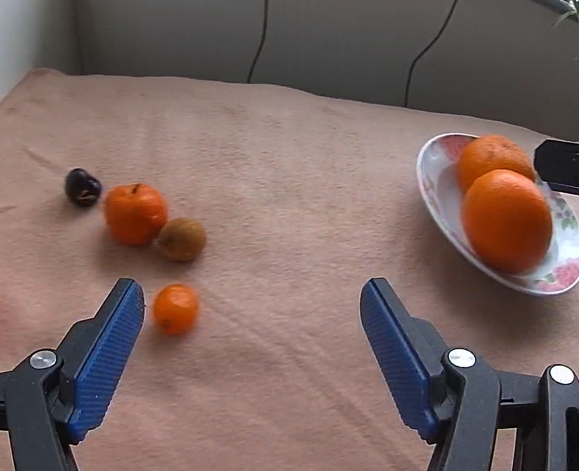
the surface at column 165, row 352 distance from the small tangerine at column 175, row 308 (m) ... 0.026
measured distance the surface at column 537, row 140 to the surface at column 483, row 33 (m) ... 0.183
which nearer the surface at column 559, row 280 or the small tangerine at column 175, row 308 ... small tangerine at column 175, row 308
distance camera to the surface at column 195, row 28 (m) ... 0.428
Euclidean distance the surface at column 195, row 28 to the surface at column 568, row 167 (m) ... 0.459
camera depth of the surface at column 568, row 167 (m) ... 0.127
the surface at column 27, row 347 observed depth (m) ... 0.161
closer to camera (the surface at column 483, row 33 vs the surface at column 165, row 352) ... surface at column 165, row 352
